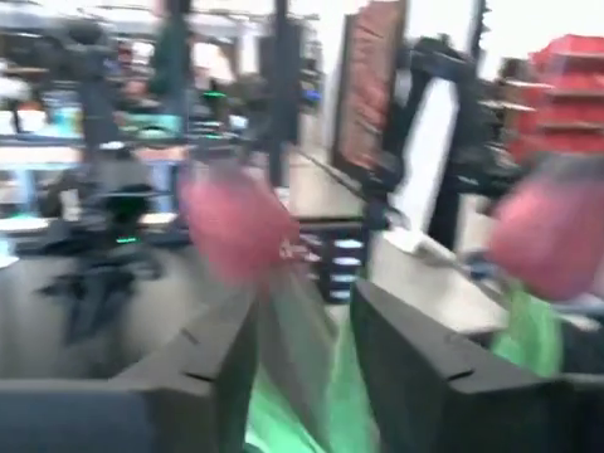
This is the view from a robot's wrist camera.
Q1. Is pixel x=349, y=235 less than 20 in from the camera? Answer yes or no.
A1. No

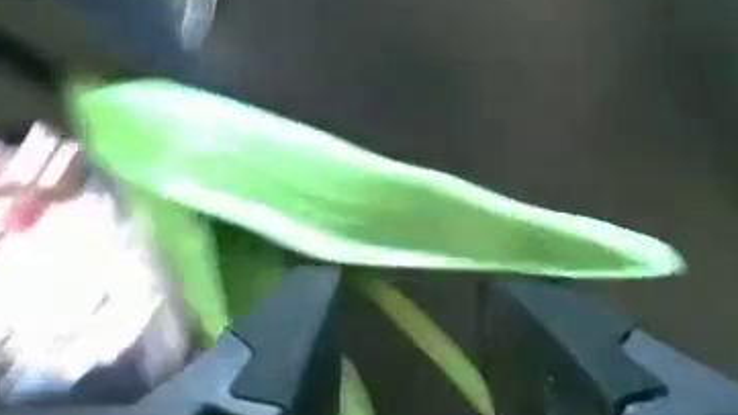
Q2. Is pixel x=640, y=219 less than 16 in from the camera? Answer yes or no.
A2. Yes

